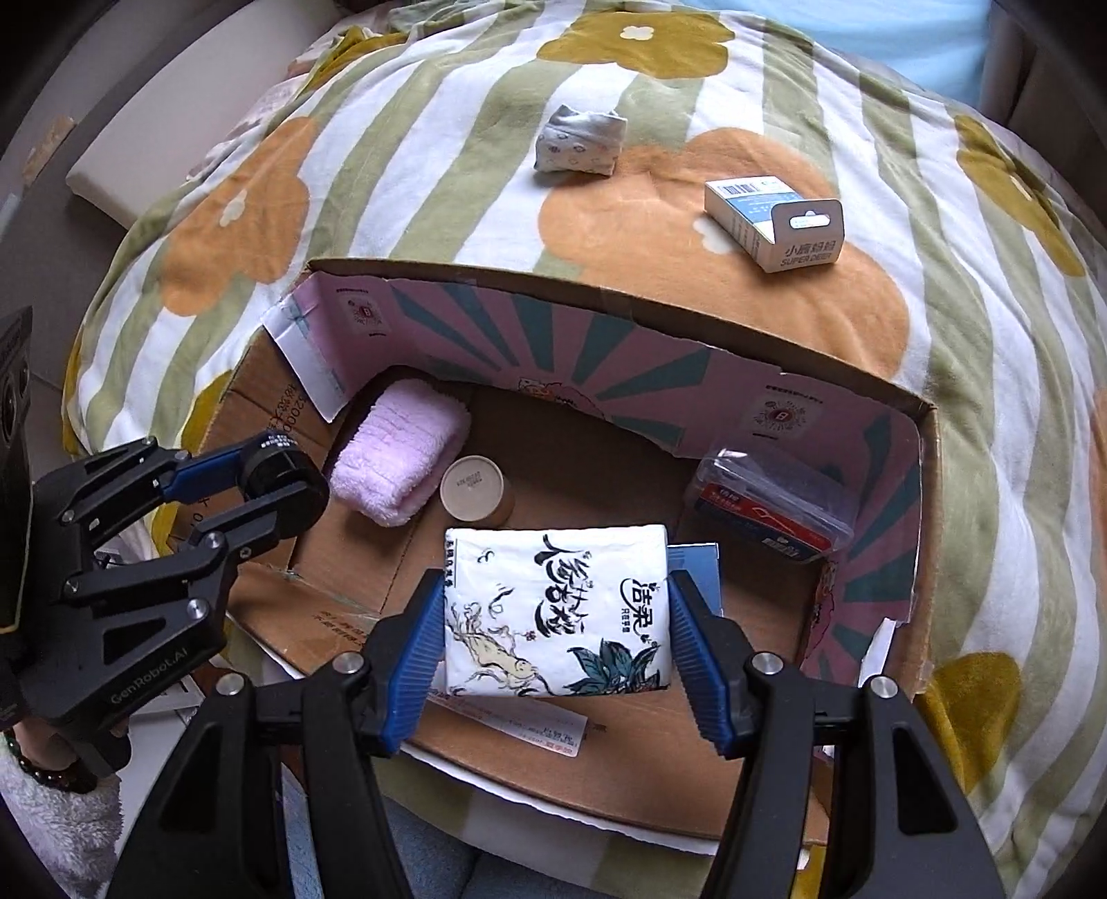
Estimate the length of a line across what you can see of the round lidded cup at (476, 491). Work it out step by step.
Actual span ≈ 4.0 cm
Edge pixels: (439, 487), (513, 495)
Span in the image = √((513 − 439)² + (495 − 487)²) = 74 px
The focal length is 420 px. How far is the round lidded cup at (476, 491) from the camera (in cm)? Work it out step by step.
Distance = focal length × actual span / span in the image = 420 × 4.0 / 74 = 22.7 cm
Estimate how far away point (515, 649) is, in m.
0.10
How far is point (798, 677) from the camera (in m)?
0.07
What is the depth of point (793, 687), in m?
0.06
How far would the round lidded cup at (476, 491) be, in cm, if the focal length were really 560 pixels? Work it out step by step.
Distance = focal length × actual span / span in the image = 560 × 4.0 / 74 = 30.3 cm
